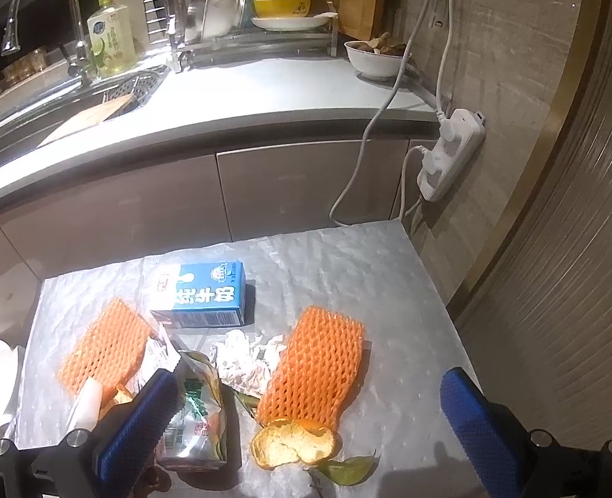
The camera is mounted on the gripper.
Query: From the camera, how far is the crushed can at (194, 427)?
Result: The camera is 22.2 centimetres from the crushed can at (194, 427).
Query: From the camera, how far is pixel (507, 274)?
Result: The camera is 30.8 centimetres from pixel (507, 274).
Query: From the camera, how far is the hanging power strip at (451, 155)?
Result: The camera is 40.0 centimetres from the hanging power strip at (451, 155).
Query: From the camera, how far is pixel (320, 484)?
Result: The camera is 23.5 centimetres from pixel (320, 484).
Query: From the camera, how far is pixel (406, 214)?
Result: The camera is 55.7 centimetres from pixel (406, 214).
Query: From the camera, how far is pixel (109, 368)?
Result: The camera is 28.6 centimetres from pixel (109, 368).
